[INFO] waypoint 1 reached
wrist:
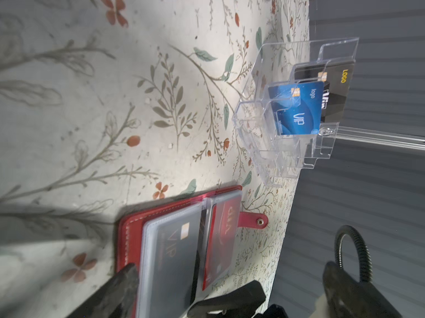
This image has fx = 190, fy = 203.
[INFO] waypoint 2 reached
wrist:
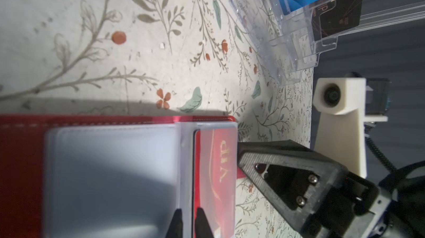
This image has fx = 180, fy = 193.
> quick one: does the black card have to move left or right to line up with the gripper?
Left.
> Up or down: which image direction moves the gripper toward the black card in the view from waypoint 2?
Up.
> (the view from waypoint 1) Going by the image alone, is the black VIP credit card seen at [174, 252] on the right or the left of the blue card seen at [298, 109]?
Left.
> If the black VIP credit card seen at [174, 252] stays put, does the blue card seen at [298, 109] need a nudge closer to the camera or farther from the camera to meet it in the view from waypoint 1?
Closer.
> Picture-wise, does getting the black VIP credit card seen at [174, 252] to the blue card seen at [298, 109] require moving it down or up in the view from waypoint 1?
Up.
